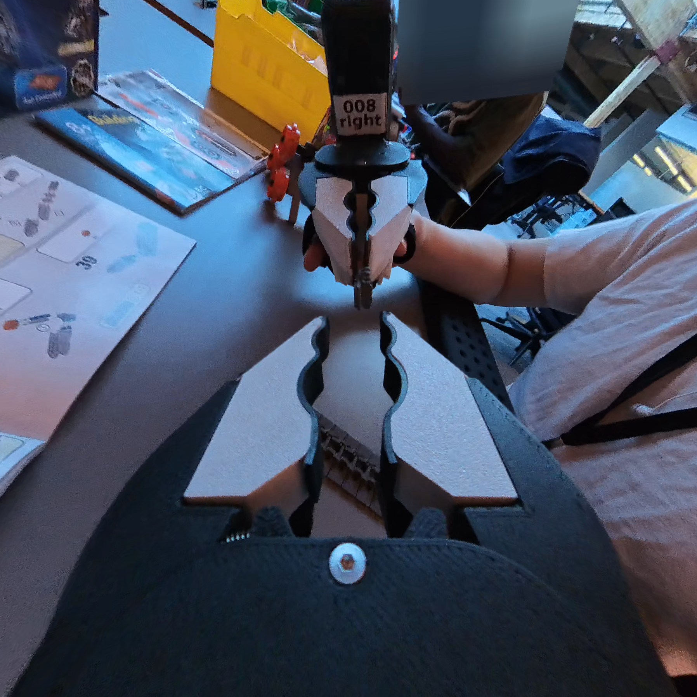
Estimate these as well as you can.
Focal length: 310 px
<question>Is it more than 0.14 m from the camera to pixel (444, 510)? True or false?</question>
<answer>false</answer>
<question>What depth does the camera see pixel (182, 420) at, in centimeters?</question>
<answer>18.4 cm</answer>
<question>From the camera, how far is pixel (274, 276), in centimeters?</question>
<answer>30.0 cm</answer>
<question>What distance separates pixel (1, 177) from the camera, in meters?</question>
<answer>0.212 m</answer>
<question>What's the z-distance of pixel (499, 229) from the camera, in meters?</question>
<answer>3.915 m</answer>
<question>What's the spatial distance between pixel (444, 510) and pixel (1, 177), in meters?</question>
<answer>0.324 m</answer>
